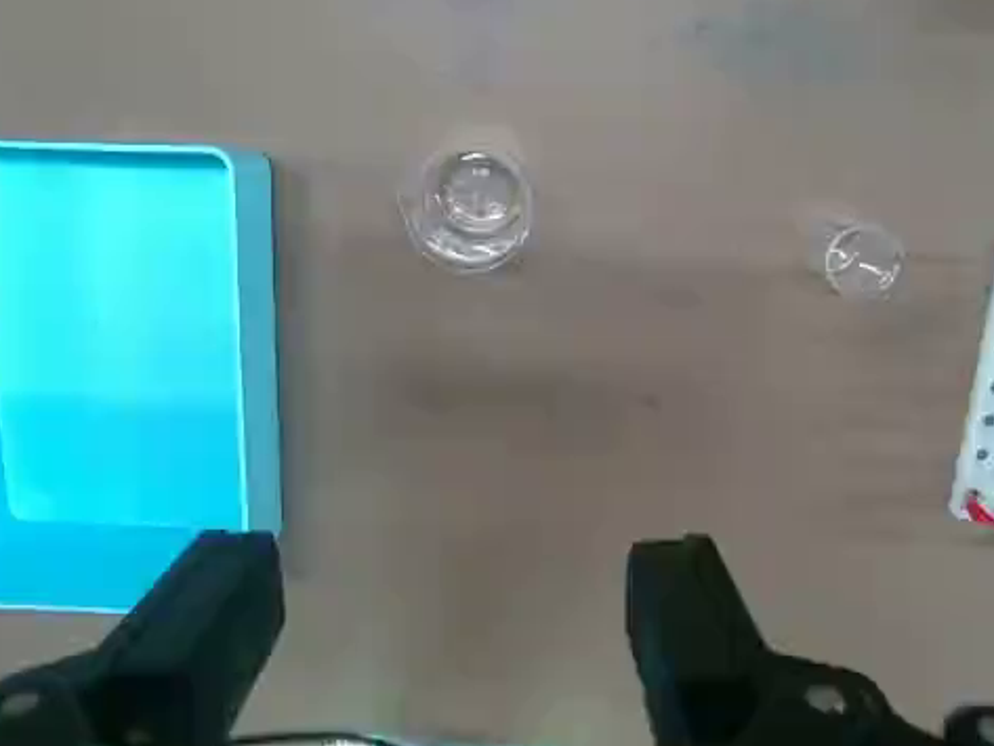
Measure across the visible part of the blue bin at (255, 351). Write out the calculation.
True span ≈ 33.8 cm
Opposite edges: (56, 143), (65, 610)
Apparent span = √((65 - 56)² + (610 - 143)²) = 467 px
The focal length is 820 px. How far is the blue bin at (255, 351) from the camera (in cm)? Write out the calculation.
Depth = focal length · true span / apparent span = 820 · 33.8 / 467 = 59.3 cm
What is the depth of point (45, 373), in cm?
63.2
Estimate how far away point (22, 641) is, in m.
0.689
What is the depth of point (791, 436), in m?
0.629
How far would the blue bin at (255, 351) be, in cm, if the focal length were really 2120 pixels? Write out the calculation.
Depth = focal length · true span / apparent span = 2120 · 33.8 / 467 = 153.4 cm
